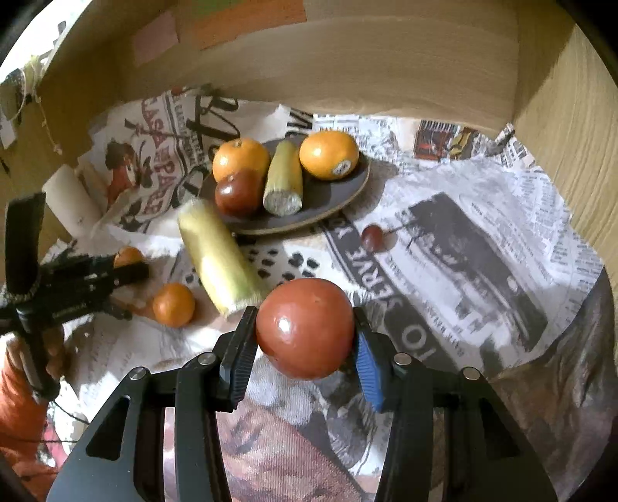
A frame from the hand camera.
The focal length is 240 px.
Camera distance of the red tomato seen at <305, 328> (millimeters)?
87 mm.
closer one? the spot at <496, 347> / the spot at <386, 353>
The spot at <386, 353>.
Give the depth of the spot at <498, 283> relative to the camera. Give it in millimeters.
137 mm.
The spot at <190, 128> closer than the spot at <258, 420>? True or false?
False.
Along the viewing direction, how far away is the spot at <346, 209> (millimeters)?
220 mm.
